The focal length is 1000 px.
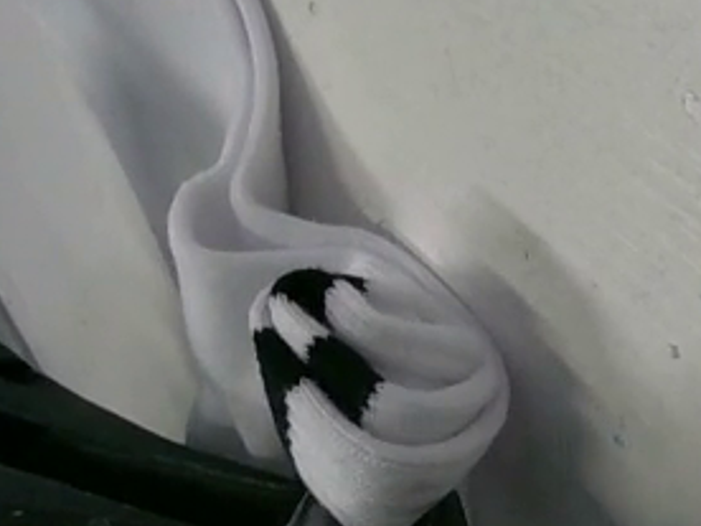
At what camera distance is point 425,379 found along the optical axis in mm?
125

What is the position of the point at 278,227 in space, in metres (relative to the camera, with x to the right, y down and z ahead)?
(-0.011, -0.005, 0.151)

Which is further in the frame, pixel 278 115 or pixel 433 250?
pixel 278 115

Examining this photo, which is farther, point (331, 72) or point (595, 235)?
point (331, 72)

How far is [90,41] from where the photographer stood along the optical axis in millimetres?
217

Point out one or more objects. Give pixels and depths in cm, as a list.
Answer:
- socks [400,410]: 11.9 cm

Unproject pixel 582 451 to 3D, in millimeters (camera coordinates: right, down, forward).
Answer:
(30, 24, 124)

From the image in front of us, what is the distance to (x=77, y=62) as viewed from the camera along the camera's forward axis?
0.744 ft

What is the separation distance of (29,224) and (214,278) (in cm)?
25.1

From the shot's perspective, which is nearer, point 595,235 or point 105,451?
point 595,235

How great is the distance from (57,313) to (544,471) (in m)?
0.291

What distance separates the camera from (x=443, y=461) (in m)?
0.119

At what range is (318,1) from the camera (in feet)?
0.495

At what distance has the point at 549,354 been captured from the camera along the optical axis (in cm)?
12.5

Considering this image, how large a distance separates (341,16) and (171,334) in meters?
0.140

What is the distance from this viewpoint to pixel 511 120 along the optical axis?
0.119 metres

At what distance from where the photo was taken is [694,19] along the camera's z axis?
3.63 inches

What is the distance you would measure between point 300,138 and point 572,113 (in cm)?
6.7
